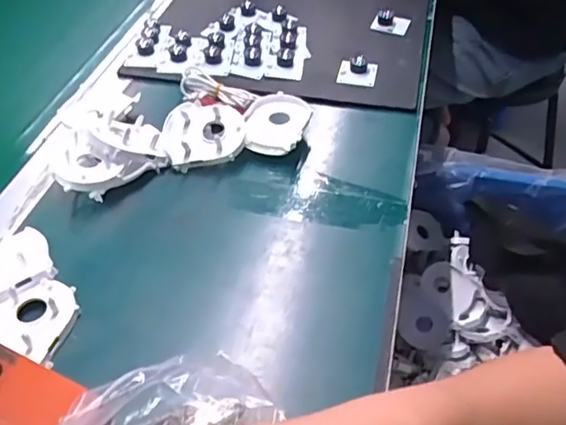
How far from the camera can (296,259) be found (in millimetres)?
506

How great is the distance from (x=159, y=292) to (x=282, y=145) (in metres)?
0.20

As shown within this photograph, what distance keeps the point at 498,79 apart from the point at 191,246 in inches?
30.21

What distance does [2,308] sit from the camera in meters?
0.45

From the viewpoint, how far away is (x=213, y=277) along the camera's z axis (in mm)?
489

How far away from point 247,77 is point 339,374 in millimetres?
390

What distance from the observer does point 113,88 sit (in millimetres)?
663

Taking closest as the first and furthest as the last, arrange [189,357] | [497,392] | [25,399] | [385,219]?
[497,392] → [25,399] → [189,357] → [385,219]

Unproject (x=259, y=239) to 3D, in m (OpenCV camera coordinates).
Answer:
(-0.021, 0.024, 0.519)

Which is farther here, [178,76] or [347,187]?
[178,76]

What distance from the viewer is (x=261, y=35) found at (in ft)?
2.41

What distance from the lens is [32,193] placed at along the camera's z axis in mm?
562

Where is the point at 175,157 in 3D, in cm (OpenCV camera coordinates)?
(-10.7, -5.5, 57.9)

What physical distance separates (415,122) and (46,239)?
38.3 cm

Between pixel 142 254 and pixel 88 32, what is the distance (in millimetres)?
1257

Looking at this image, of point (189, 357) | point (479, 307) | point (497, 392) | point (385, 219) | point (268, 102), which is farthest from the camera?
point (479, 307)

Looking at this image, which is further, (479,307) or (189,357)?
(479,307)

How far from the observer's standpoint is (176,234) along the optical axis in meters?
0.53

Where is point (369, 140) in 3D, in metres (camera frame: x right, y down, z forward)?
(0.091, -0.076, 0.613)

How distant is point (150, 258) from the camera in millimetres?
501

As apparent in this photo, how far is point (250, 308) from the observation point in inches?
18.47

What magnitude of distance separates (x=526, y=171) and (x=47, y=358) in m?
0.66

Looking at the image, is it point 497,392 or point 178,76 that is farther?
point 178,76
